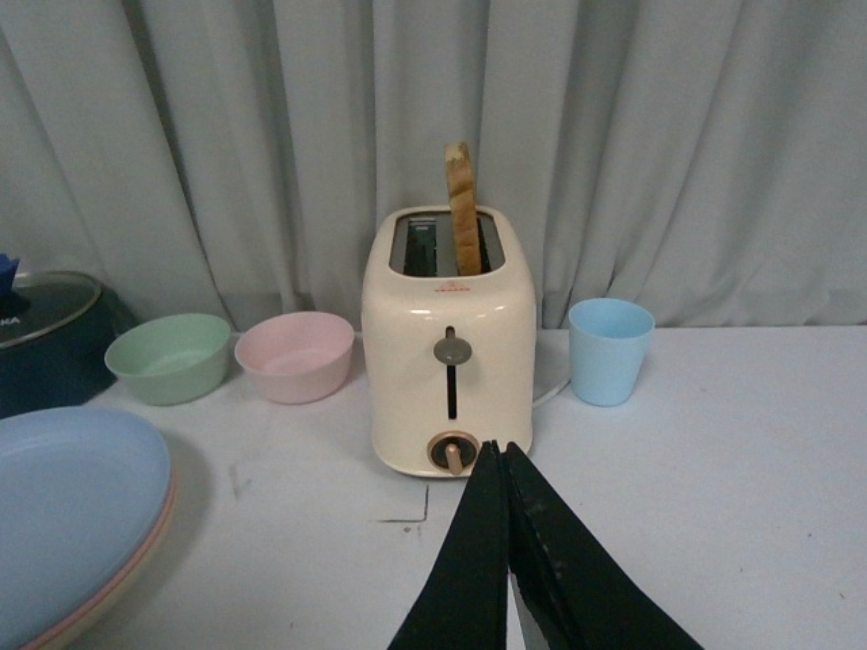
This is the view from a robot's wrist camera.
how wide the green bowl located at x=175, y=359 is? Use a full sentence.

The estimated width of the green bowl located at x=175, y=359 is 11.7 cm.

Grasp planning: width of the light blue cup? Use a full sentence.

The real-world width of the light blue cup is close to 6.4 cm.

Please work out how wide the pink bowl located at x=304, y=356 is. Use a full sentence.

The width of the pink bowl located at x=304, y=356 is 11.4 cm.

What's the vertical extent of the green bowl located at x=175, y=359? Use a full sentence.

The green bowl located at x=175, y=359 stands 4.2 cm high.

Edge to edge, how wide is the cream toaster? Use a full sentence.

The true width of the cream toaster is 12.1 cm.

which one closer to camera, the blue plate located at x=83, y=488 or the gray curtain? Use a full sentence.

Of the blue plate located at x=83, y=488 and the gray curtain, the shallower in depth is the blue plate.

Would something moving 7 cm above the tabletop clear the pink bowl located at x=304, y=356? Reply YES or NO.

YES

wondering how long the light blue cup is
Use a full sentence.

Measured along its longest side, the light blue cup is about 10.2 cm.

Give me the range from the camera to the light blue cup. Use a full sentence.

The range from the camera to the light blue cup is 52.6 cm.

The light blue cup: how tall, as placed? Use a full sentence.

The light blue cup rises 8.1 cm from the tabletop.

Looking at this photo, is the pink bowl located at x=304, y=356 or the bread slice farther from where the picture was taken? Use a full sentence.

In terms of distance to the camera, between the pink bowl located at x=304, y=356 and the bread slice the larger belongs to the pink bowl.

